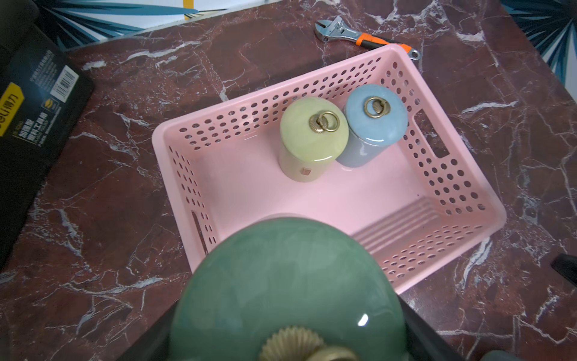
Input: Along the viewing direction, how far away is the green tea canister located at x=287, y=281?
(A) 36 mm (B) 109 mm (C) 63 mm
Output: C
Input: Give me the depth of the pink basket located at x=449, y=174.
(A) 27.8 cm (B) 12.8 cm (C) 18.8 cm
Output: A
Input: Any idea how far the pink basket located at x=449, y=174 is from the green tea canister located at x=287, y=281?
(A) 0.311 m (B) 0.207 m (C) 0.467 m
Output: A
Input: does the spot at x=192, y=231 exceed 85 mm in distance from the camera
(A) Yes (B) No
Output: A
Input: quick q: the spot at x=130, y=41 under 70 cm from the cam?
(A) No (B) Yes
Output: B
